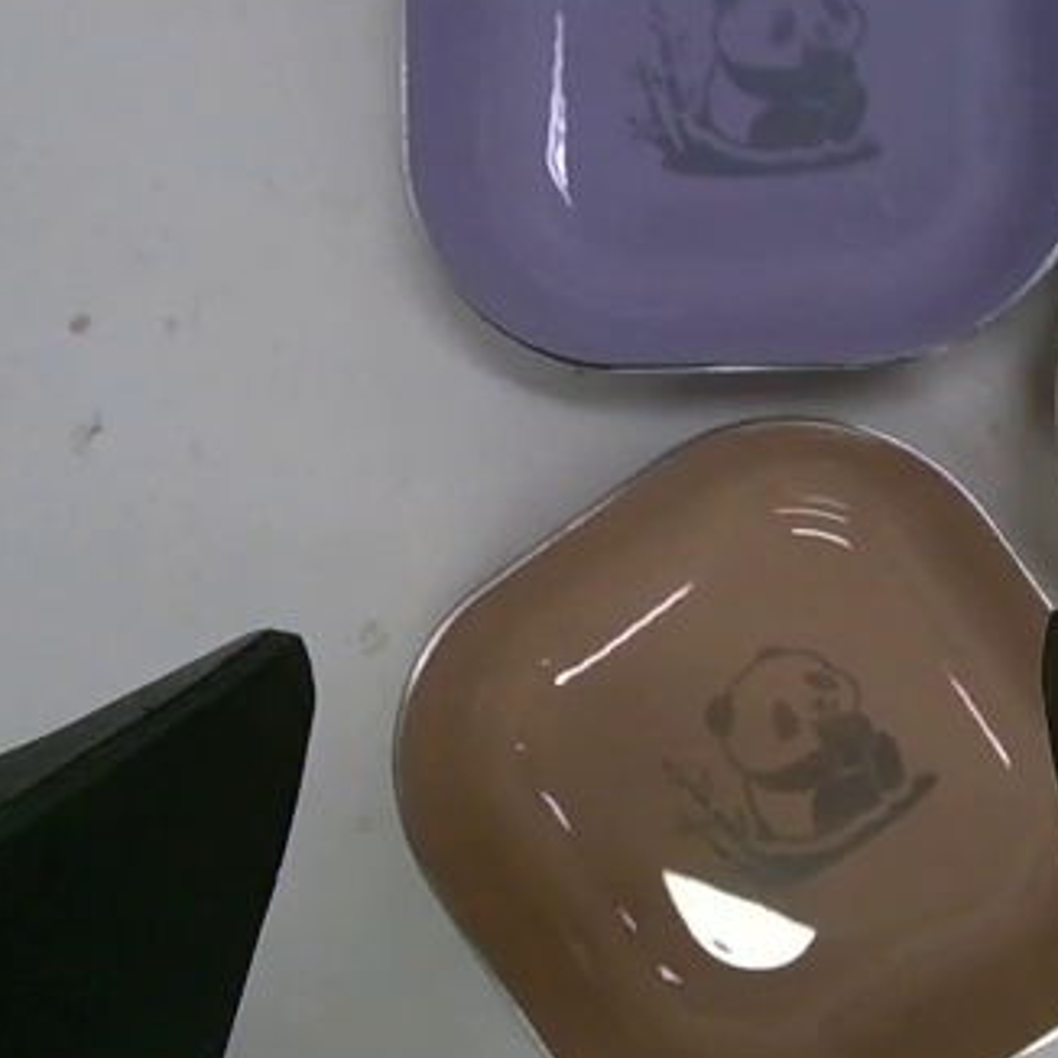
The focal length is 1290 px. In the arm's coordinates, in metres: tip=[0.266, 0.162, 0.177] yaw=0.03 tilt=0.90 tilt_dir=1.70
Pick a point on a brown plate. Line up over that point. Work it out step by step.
Brown plate: at (748, 770)
Where the gripper would land: (786, 582)
Error right in the image ≈ -0.010 m
Error up in the image ≈ -0.044 m
Image right, in the arm's axes = (cos(yaw), sin(yaw)) = (cos(0.03), sin(0.03)) = (1.000, 0.030)
Image up, in the arm's axes = (-sin(yaw), cos(yaw)) = (-0.030, 1.000)
Move = error right × image right + error up × image up = -0.010 × (1.000, 0.030) + (-0.044) × (-0.030, 1.000) = (-0.009, -0.044) m
Target = tip + move = (0.266, 0.162) + (-0.009, -0.044) = (0.257, 0.118) m
Length of the move = √((-0.009)² + (-0.044)²) = 0.045 m
Lined up before the move (within 0.02 m)? 0.045 ≥ 0.02, so no
